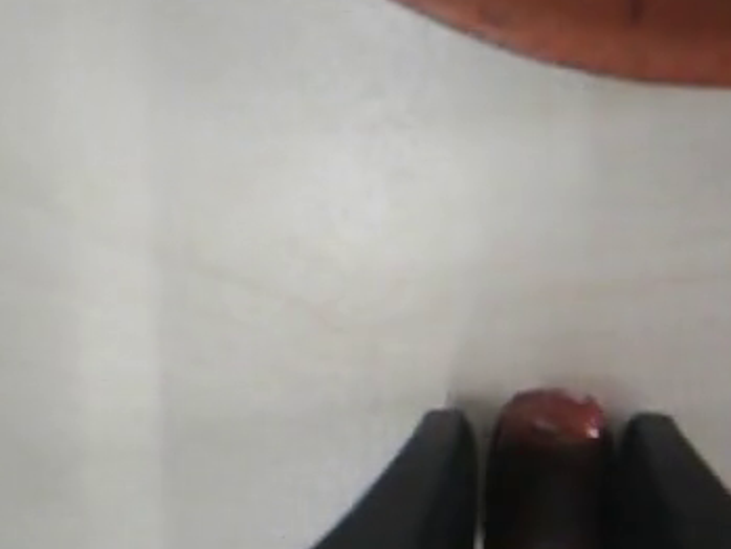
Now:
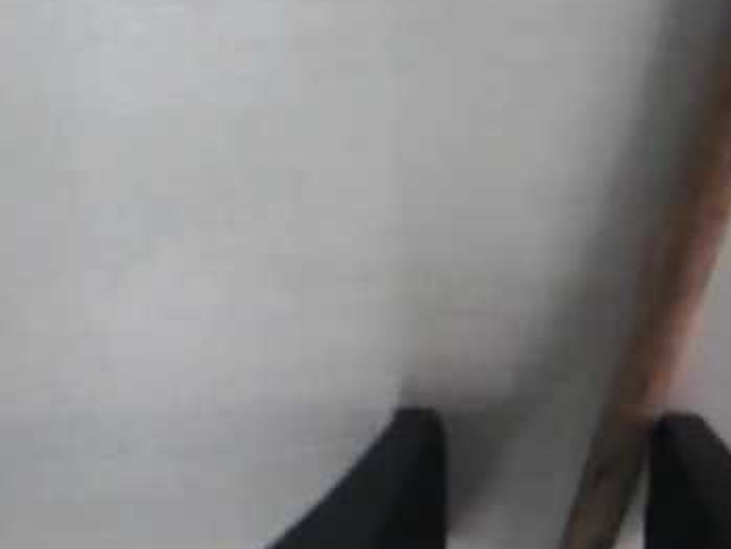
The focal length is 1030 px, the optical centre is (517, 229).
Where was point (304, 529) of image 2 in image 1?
on the gripper
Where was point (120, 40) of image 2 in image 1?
[346, 449]
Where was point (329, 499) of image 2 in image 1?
on the gripper
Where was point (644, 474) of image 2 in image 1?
on the gripper
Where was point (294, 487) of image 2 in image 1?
out of view
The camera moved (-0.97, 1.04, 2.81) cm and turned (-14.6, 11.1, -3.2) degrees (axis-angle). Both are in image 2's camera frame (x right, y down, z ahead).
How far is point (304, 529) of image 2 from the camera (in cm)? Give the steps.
Match in image 1: it moves with the camera, so can't triangulate
Estimated depth ≈ 8.8 cm
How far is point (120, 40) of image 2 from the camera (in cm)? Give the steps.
Match in image 1: (346, 449)
Lens distortion: small
Without the rotation = (346, 449) rotated by (14.6, -11.1, 3.2) degrees = (131, 171)
Shift in y = 171 - 40 = 131 px
Pixels from centre = 171 - 229 = -58 px
Depth = (focal length · move down - pixels from centre · move ahead) / shift = (1030 · 1.04 - (-58) · 2.81) / 131 = (1071.2 - (-162.98)) / 131 = 1234.18 / 131 = 9.4 cm
